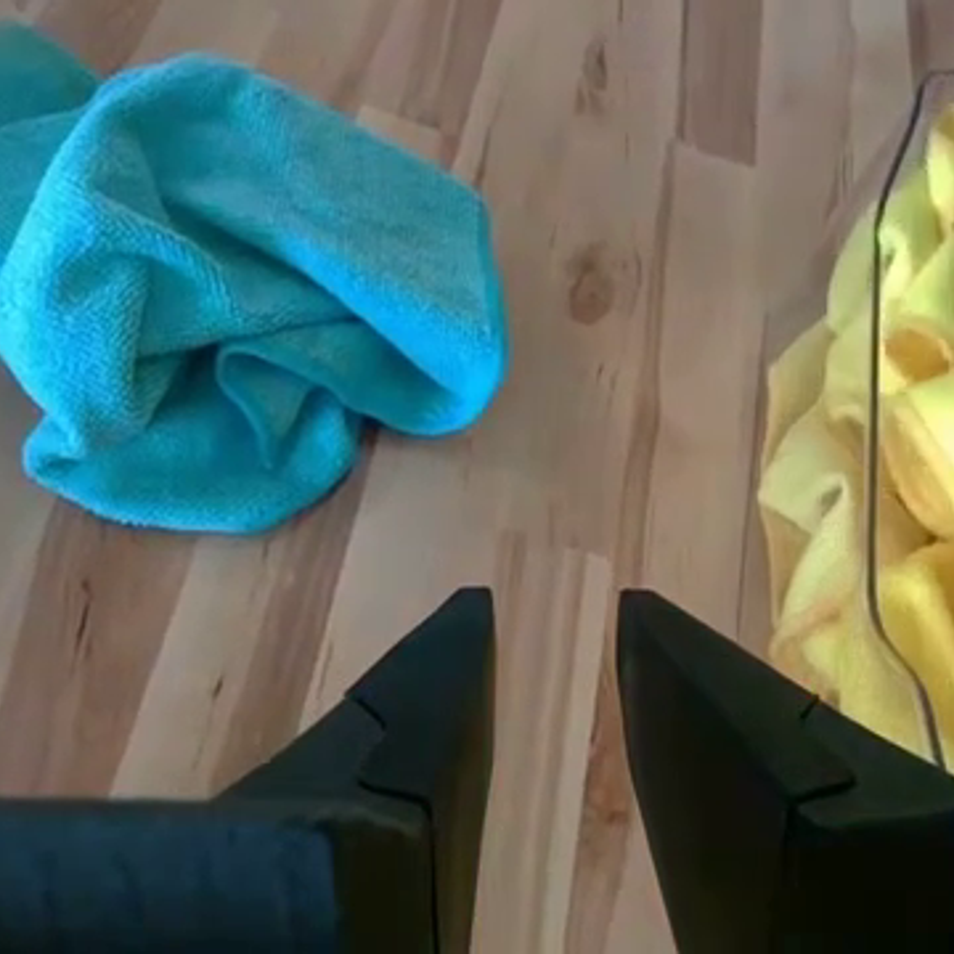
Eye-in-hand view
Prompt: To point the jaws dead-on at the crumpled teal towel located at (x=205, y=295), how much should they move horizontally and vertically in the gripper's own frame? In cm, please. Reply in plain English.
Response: Aligning the claw with the crumpled teal towel located at (x=205, y=295) in the gripper frame takes 9.1 cm to the left and 2.3 cm up.

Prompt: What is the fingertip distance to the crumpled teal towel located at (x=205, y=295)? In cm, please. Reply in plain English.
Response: The gap from the gripper tips to the crumpled teal towel located at (x=205, y=295) is around 17.6 cm.

